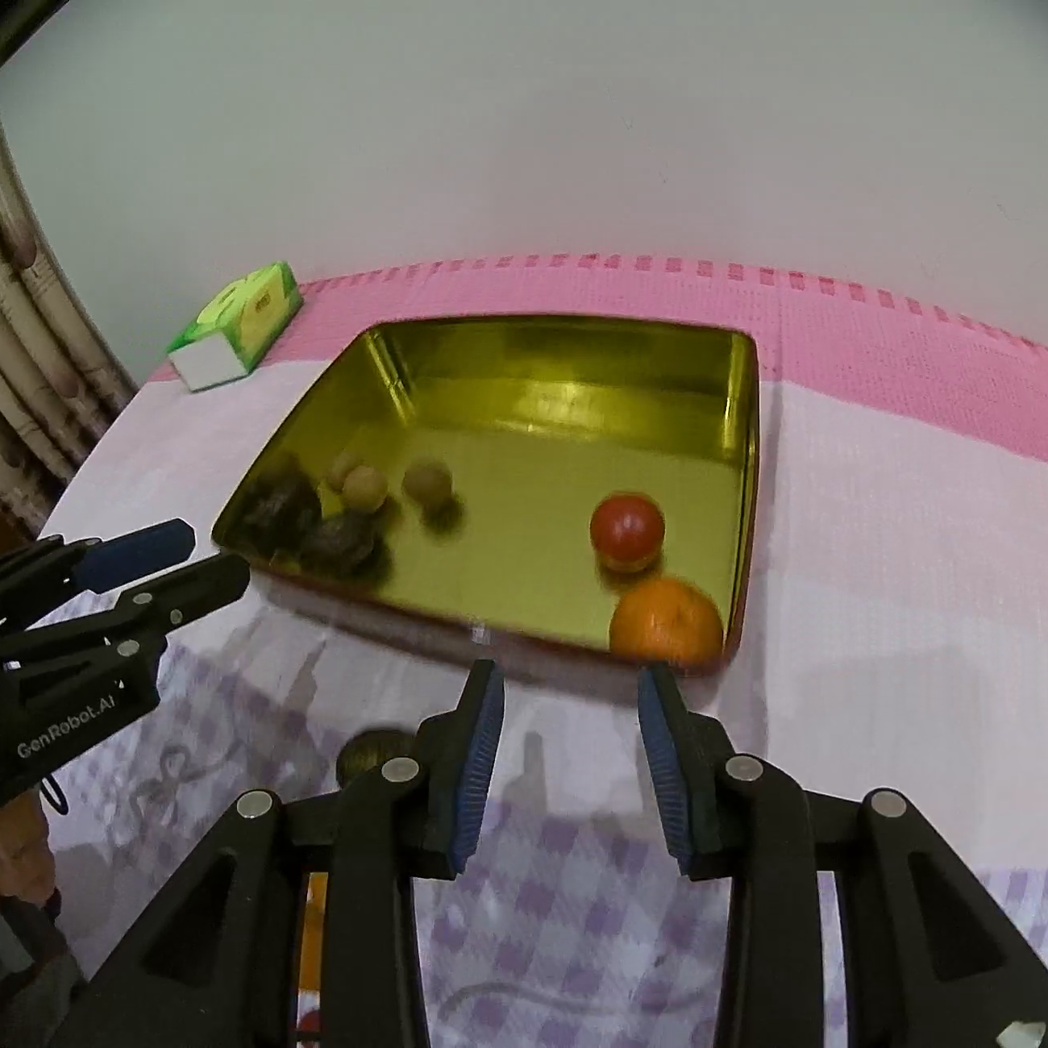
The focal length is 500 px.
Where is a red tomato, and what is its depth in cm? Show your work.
Location: (628, 526)
Endpoints: (627, 492), (627, 571)
Size in pixels = 571 - 492 = 79 px
True size: about 3.2 cm
Distance = focal length * true size / size in pixels = 500 * 3.2 / 79 = 20.3 cm
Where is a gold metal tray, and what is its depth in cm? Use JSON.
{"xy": [547, 416], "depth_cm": 27.4}
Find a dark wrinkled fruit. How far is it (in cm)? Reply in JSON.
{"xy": [337, 547], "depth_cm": 21.3}
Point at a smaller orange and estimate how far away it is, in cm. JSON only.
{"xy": [663, 617], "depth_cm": 16.2}
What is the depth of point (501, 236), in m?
0.39
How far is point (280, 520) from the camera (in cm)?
21.4
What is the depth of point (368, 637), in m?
0.21
